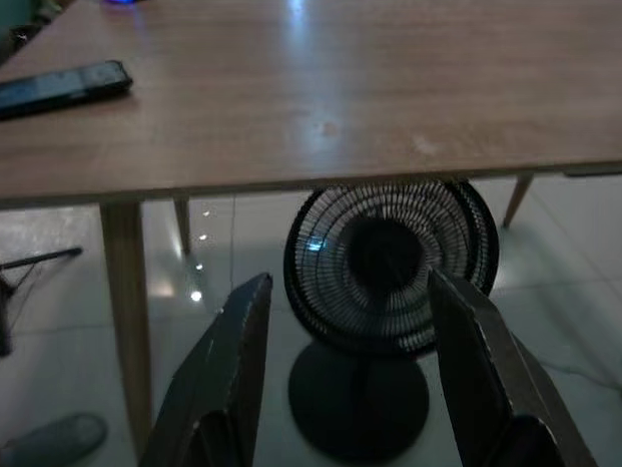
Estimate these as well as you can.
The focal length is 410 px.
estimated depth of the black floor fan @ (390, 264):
24.3 inches
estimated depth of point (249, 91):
16.9 inches
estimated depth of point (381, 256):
24.3 inches
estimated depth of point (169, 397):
2.8 inches
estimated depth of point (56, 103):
15.5 inches
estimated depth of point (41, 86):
15.8 inches
